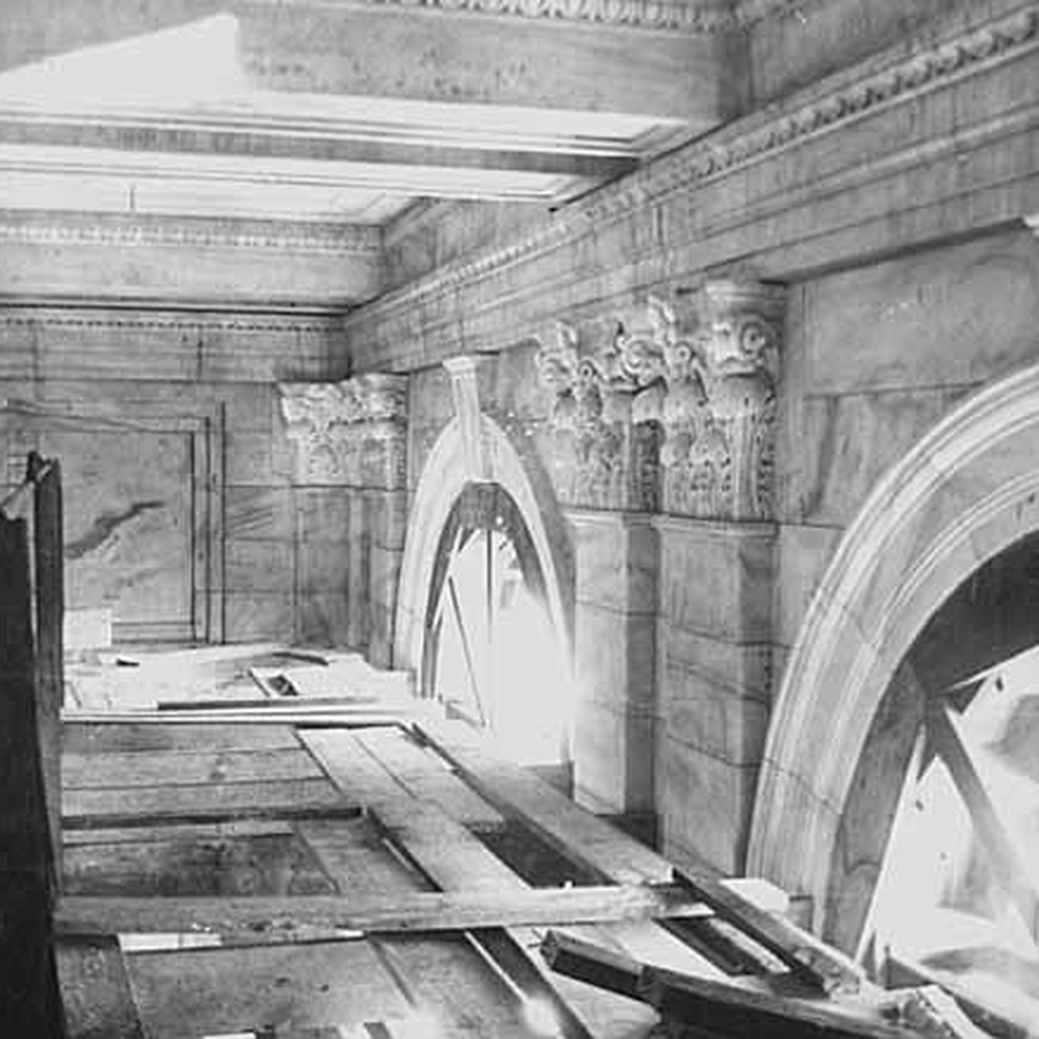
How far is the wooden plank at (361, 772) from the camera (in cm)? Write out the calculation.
Opposite edges: (297, 732), (411, 799)
True size ≈ 39.9 cm
Apparent size = √((411 − 297)² + (799 − 732)²) = 132 px
Focal length ≈ 1530 px
Depth = focal length × true size / apparent size = 1530 × 39.9 / 132 = 462.5 cm
